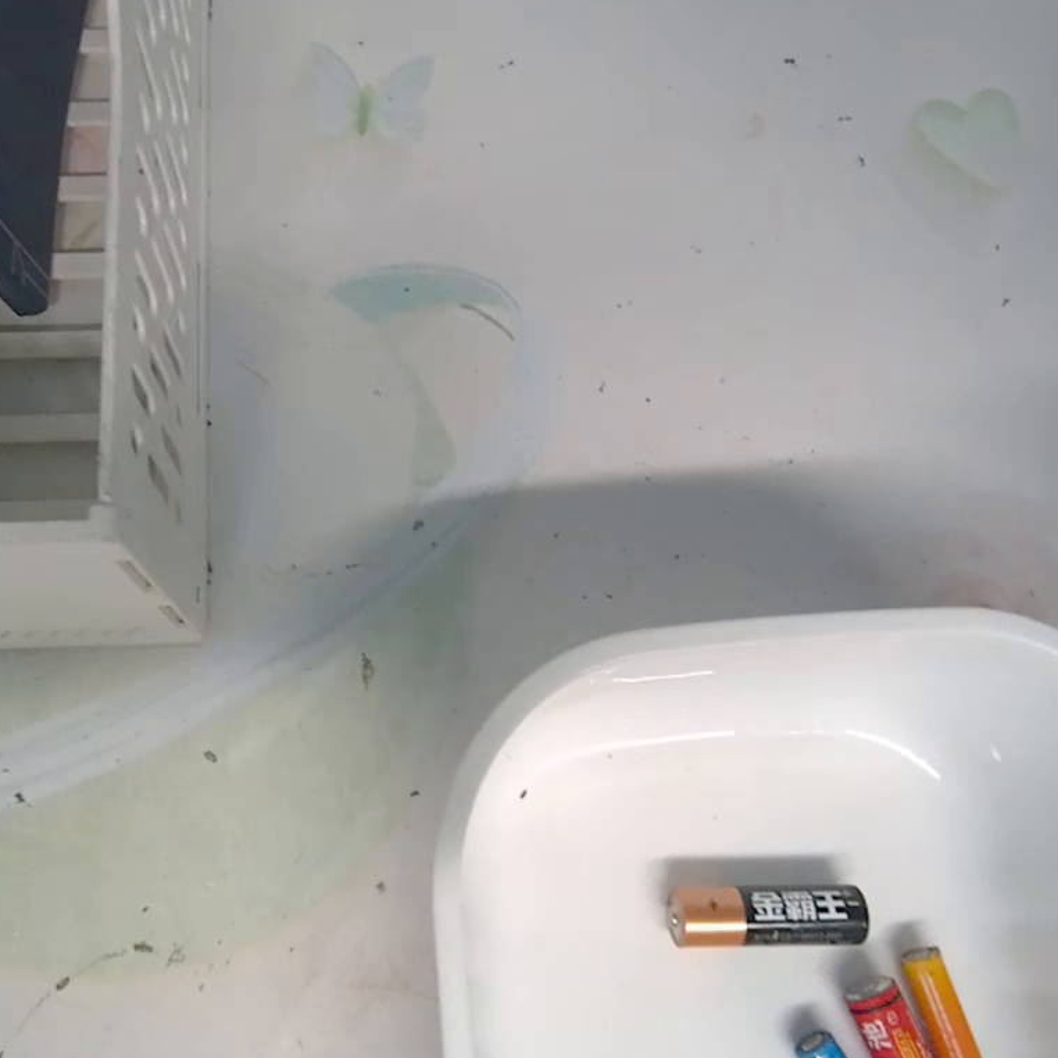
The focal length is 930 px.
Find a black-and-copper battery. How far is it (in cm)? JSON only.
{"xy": [721, 915], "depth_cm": 23.4}
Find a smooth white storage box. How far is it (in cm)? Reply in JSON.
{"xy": [933, 758], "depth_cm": 25.4}
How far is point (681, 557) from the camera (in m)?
0.267
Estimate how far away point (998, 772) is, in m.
0.248
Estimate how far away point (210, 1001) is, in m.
0.239
